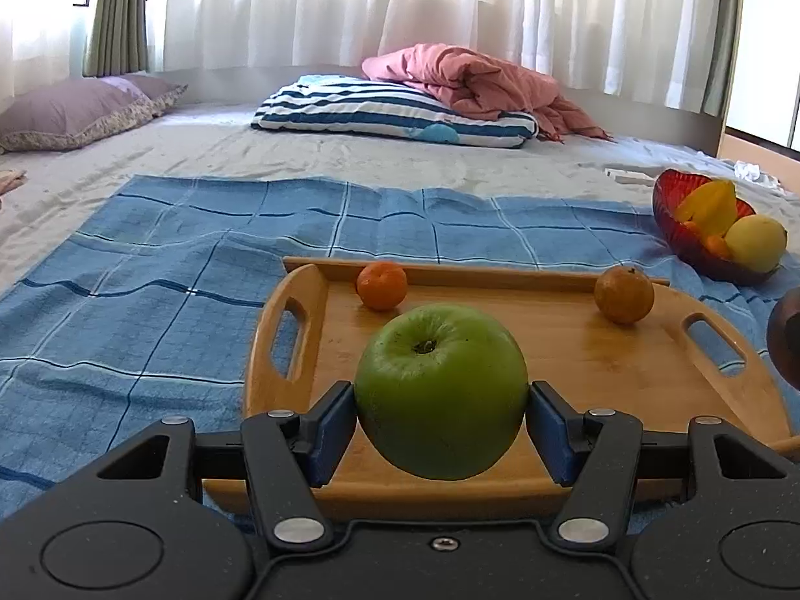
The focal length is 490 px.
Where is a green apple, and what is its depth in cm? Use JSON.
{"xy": [440, 386], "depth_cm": 12.5}
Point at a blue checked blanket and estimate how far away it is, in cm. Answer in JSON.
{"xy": [134, 324], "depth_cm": 31.2}
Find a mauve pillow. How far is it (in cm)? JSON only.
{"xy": [73, 113], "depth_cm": 89.2}
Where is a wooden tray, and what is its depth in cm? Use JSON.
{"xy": [646, 368], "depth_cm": 34.8}
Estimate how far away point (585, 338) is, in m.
0.378
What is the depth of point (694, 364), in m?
0.357
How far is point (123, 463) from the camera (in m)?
0.073
